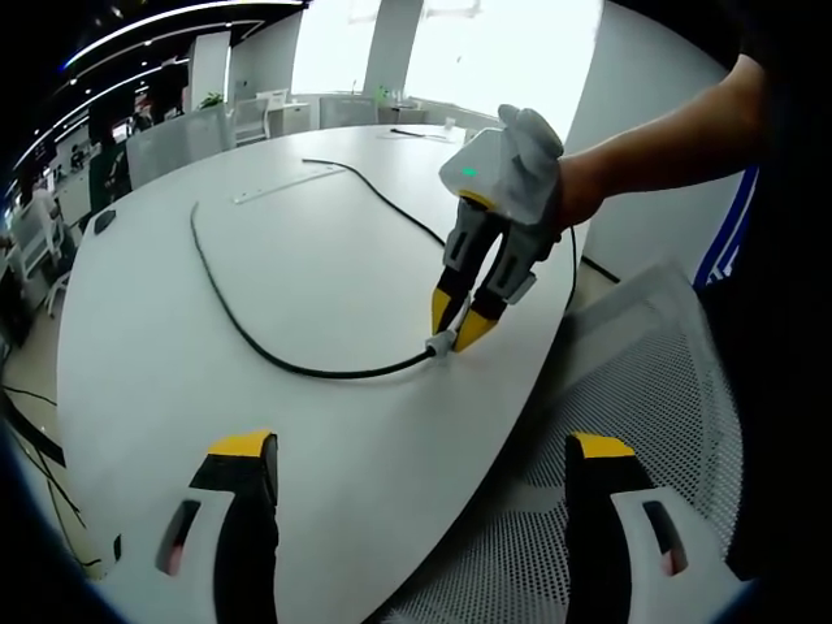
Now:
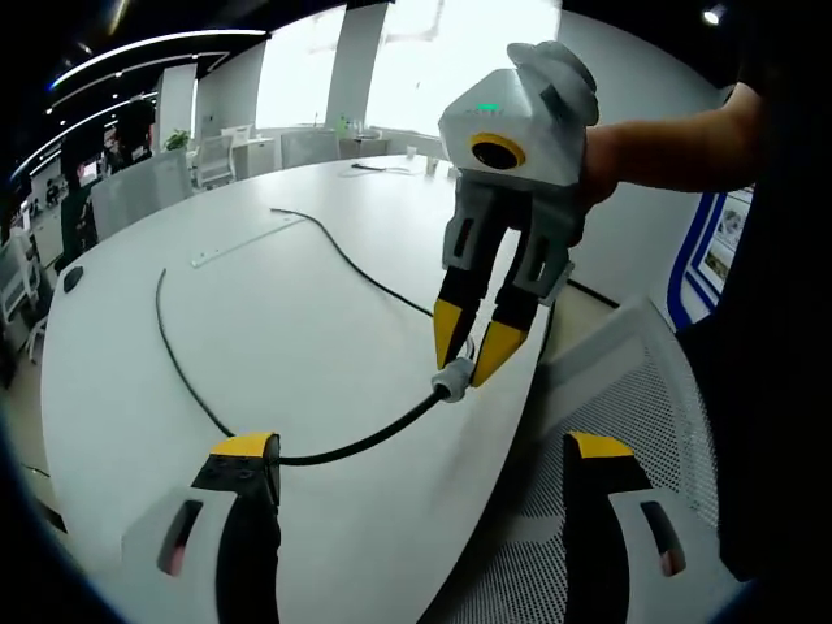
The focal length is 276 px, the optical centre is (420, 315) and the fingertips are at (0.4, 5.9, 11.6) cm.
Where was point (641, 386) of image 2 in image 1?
[665, 345]
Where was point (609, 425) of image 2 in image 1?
[632, 384]
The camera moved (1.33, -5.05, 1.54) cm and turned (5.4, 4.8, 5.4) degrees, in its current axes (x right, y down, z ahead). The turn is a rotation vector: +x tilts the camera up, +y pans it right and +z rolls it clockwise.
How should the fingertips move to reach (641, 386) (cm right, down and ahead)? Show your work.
Same point in image 1: (665, 345)
Lens distortion: too large to triangulate
Depth ≈ 20.4 cm
Right of the camera ≈ 22.2 cm
Down from the camera ≈ 7.2 cm
From the fingertips = (right, down, depth) − fingertips = (22.2, 7.2, 20.4) − (0.4, 5.9, 11.6) = (21.8, 1.3, 8.8) cm
If I closed now, would that point be between the fingertips? no
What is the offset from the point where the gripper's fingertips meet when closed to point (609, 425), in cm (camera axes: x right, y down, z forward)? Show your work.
Same point in image 1: (632, 384)
Lens distortion: too large to triangulate
Depth ≈ 21.5 cm
Right of the camera ≈ 19.1 cm
Down from the camera ≈ 11.2 cm
From the fingertips = (right, down, depth) − fingertips = (19.1, 11.2, 21.5) − (0.4, 5.9, 11.6) = (18.7, 5.3, 9.9) cm
If I closed now, would that point be between the fingertips? no
